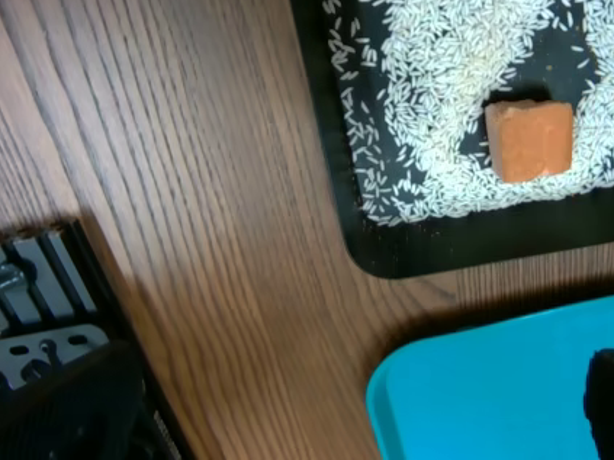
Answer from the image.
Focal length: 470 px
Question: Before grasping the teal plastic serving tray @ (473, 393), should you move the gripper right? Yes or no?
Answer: Yes

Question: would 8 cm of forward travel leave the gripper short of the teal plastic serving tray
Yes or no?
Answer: Yes

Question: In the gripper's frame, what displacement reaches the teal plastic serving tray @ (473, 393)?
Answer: Right 7.6 cm, down 19.0 cm, forward 16.2 cm

